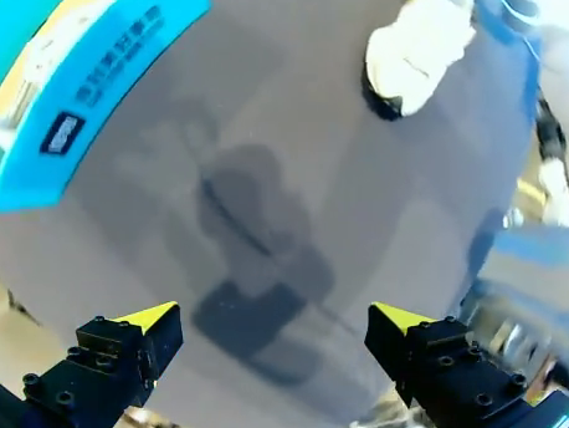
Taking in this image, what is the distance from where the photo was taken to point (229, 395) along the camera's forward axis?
34.6cm

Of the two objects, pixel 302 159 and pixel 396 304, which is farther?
pixel 396 304

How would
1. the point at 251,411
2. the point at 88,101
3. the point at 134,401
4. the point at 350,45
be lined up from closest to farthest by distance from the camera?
1. the point at 134,401
2. the point at 88,101
3. the point at 350,45
4. the point at 251,411

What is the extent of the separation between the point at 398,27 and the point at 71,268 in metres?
0.588

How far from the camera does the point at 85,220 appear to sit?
0.284 meters

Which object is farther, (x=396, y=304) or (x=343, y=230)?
(x=396, y=304)

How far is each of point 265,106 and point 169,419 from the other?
0.548 m

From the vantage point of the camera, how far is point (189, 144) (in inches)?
11.79

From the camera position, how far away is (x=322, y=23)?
0.307 metres

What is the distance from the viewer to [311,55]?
311mm

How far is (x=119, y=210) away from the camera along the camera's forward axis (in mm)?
293

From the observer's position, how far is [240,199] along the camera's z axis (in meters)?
0.317

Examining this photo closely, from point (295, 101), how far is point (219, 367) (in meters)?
0.391

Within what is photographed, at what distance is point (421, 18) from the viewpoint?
24.6 cm

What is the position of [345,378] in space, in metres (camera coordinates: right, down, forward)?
(0.106, 0.280, 0.375)

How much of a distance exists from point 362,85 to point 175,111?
25.4 cm

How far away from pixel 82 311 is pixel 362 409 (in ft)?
1.727

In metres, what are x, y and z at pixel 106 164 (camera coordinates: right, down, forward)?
(-0.233, -0.063, 0.282)

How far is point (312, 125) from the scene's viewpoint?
32.1 centimetres

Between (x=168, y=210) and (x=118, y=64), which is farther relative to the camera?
(x=168, y=210)

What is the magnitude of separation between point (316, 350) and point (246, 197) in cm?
24.9

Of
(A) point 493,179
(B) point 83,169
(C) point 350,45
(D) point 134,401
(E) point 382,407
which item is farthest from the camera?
(E) point 382,407

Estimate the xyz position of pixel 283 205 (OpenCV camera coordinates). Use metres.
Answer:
(-0.001, -0.010, 0.327)
